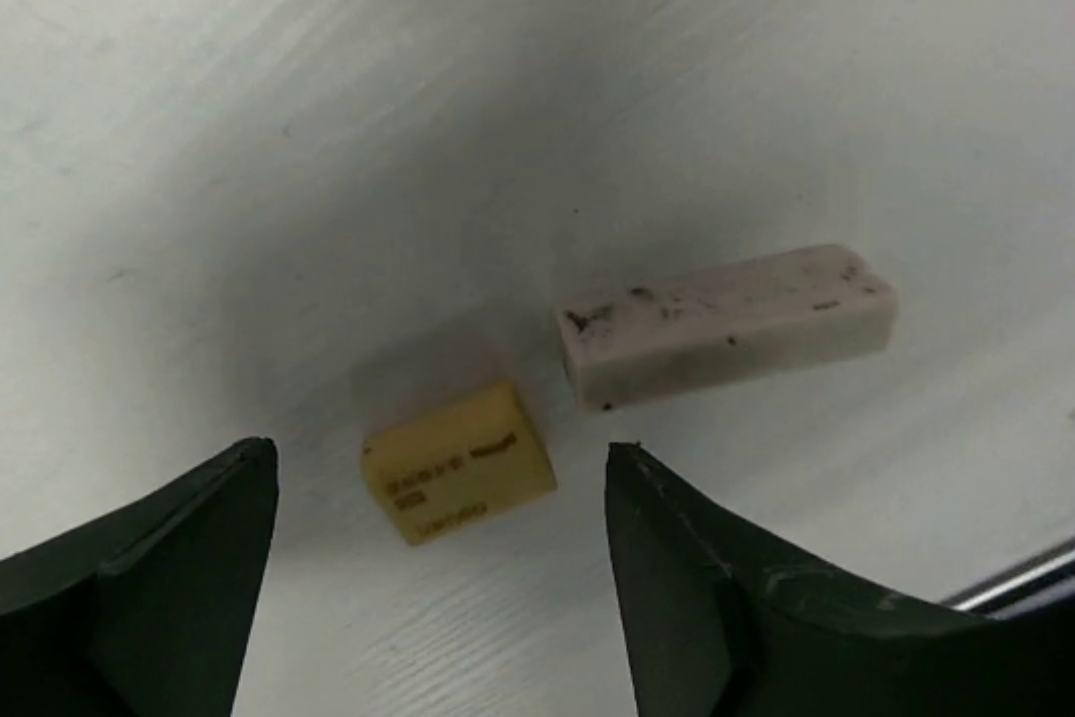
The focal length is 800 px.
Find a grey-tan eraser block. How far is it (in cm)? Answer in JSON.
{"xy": [797, 310], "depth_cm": 12.8}
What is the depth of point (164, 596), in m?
0.10
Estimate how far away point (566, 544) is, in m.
0.18
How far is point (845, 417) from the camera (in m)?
0.17
